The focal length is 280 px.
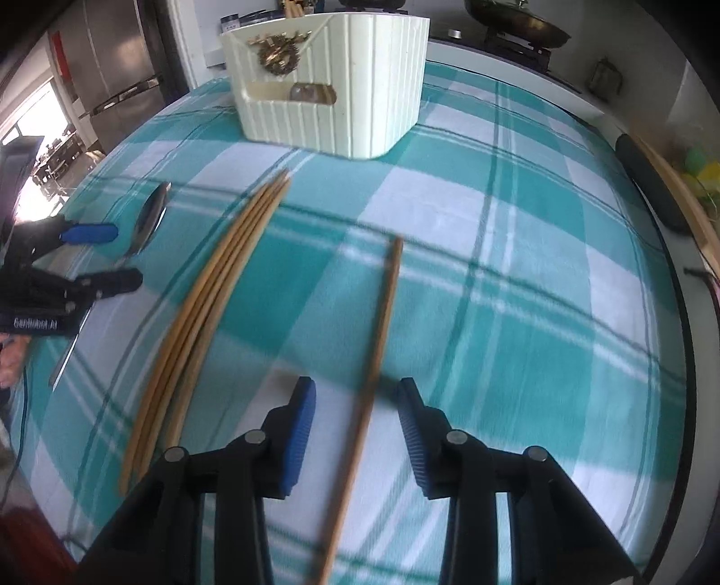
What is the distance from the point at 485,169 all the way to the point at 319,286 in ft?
0.600

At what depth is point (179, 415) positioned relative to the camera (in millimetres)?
114

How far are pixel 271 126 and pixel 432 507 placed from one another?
11.73 inches

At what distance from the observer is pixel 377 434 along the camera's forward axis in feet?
0.381

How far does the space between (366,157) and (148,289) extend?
193 mm

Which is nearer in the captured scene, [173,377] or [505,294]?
[173,377]

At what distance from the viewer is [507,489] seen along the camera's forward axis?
6.2cm

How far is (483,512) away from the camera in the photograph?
0.152 feet

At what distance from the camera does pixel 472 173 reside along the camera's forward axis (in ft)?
0.650

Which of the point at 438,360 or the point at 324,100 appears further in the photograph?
the point at 324,100

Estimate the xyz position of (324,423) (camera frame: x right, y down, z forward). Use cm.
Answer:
(-1.4, 5.1, 11.9)

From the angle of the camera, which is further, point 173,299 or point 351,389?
point 173,299

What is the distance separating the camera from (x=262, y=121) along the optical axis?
0.649 ft

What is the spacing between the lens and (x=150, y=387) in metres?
0.119

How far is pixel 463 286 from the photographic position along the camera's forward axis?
0.490 ft

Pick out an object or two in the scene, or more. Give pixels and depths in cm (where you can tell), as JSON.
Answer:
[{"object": "cream ribbed holder", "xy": [333, 81], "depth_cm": 14.2}, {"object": "steel fridge", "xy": [112, 67]}, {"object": "wooden board", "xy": [677, 183]}, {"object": "single wooden chopstick", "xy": [383, 324], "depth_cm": 14.0}]

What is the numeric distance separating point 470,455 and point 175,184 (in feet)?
0.965

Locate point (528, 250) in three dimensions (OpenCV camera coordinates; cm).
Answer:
(12.1, -4.2, 16.2)
